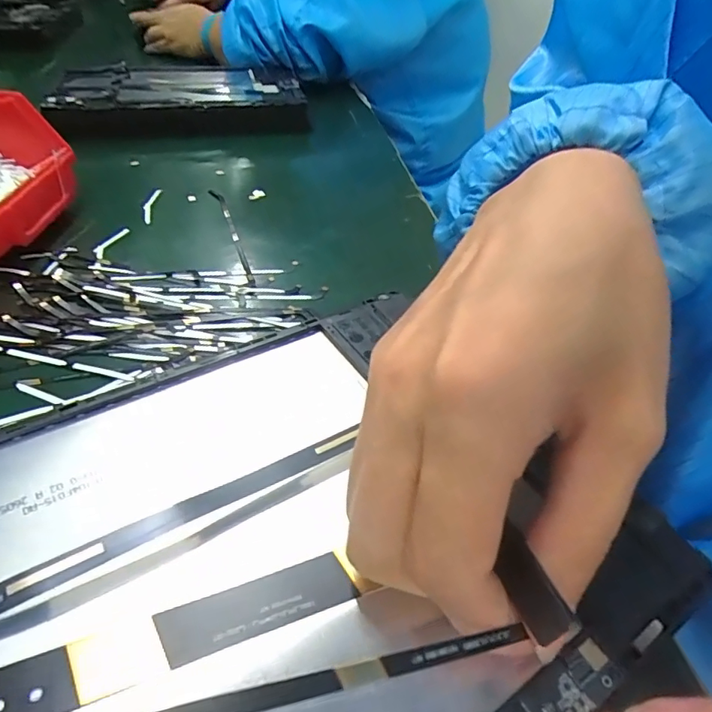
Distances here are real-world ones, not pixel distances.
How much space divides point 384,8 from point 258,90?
174 mm

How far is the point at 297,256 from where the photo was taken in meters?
0.335

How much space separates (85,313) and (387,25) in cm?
50.0

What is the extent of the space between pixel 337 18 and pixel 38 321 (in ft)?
1.467

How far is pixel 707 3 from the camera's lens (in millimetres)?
200

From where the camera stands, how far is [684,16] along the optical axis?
0.207 metres

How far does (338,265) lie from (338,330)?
14.3cm

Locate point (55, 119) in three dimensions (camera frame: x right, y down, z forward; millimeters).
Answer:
(-259, -205, 429)

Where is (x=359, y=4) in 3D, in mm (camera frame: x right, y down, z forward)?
(4, -371, 523)

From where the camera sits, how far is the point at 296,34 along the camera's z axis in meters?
0.527

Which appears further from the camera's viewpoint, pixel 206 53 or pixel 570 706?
pixel 206 53

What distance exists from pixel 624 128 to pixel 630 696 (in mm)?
158

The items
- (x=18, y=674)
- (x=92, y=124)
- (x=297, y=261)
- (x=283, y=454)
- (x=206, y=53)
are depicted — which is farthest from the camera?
(x=206, y=53)

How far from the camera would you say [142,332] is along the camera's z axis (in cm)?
26.7

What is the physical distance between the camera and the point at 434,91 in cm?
68.1

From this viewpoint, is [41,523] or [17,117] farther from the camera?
[17,117]

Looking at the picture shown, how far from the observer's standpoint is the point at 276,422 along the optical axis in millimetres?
181

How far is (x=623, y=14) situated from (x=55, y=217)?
333 mm

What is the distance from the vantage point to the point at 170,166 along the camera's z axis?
42.2 cm

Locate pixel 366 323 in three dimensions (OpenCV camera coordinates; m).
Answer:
(0.004, -0.013, 0.201)

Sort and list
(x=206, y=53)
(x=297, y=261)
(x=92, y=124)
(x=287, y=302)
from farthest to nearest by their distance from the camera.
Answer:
(x=206, y=53), (x=92, y=124), (x=297, y=261), (x=287, y=302)

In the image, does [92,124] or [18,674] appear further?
[92,124]

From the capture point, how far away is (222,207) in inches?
14.70
